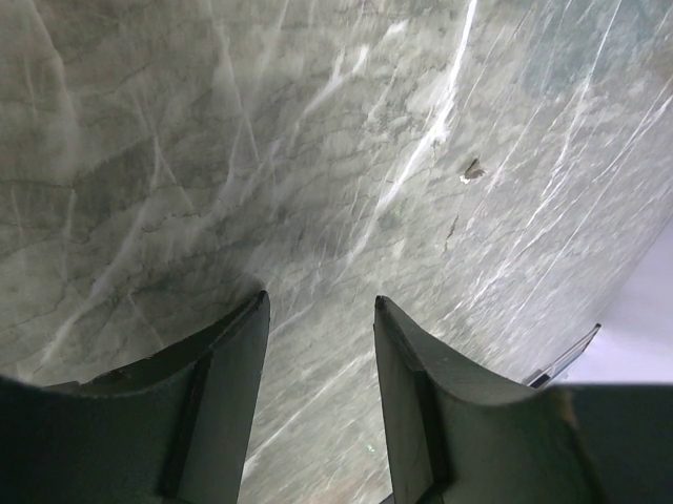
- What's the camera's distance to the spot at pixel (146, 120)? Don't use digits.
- ninety-three millimetres
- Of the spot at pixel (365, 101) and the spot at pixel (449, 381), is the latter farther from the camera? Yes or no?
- no
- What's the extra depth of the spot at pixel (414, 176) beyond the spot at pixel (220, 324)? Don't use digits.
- fifty-five millimetres
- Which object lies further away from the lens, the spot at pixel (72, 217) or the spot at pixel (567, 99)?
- the spot at pixel (567, 99)
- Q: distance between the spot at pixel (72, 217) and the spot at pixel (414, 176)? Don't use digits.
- one hundred twenty millimetres
